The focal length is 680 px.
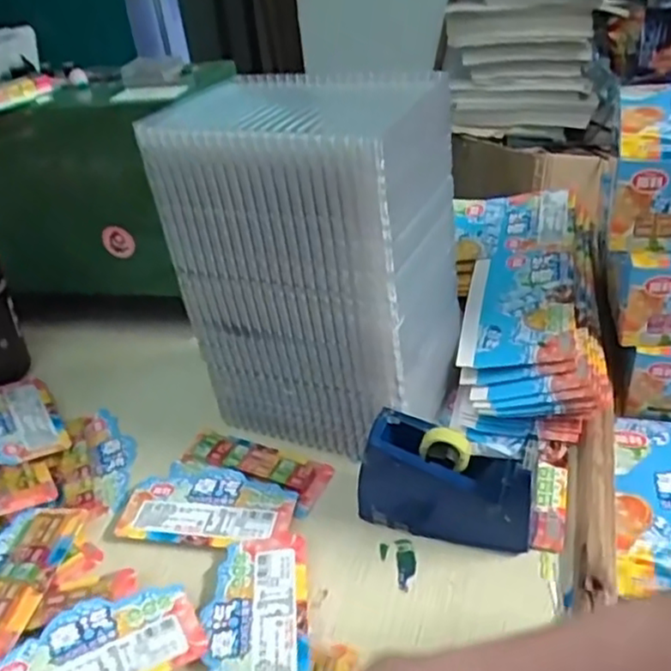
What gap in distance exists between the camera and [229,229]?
1.695 ft

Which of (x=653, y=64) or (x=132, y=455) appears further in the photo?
(x=653, y=64)

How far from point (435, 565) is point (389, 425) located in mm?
113

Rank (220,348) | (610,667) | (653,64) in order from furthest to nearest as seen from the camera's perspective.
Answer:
(653,64), (220,348), (610,667)

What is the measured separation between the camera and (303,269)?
0.510 meters

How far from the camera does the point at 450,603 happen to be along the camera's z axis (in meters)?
0.496

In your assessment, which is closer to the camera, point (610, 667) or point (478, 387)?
point (610, 667)

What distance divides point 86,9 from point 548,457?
136.4 centimetres

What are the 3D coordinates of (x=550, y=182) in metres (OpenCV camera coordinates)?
(0.317, -0.226, 1.003)

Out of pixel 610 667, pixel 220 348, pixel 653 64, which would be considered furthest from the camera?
pixel 653 64

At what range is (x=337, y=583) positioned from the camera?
51.7cm

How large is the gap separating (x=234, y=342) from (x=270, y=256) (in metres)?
0.105

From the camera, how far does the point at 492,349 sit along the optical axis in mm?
641

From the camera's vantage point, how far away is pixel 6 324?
0.726 m

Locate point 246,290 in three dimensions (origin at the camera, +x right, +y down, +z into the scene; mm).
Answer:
(-71, -36, 545)

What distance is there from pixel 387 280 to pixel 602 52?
1.992m

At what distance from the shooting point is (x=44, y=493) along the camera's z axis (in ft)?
1.995

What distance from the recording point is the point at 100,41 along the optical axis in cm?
148.3

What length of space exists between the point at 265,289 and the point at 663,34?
1.513 m

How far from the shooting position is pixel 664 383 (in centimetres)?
63.7

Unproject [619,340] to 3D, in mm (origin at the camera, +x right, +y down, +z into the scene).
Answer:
(269, 4, 643)

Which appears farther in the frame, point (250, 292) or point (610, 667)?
point (250, 292)

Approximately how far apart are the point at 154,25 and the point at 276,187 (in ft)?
1.699
